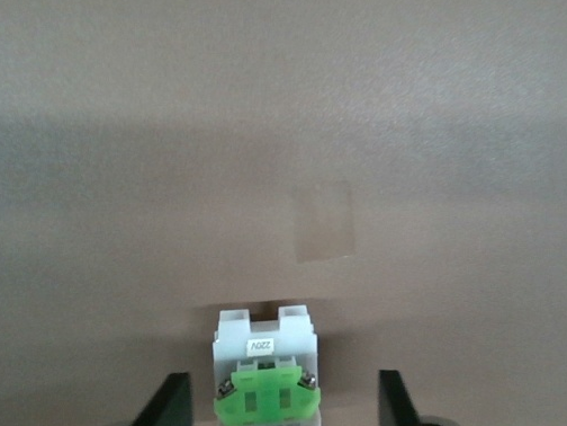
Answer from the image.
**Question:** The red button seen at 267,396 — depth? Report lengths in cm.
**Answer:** 15.2 cm.

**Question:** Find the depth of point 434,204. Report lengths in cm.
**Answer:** 17.2 cm.

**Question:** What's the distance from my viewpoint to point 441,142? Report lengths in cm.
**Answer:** 16.8 cm.

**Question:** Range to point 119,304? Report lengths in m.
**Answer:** 0.167 m.

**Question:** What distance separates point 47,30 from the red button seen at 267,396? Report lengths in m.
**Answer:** 0.143 m.

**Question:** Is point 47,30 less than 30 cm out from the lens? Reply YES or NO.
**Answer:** YES.

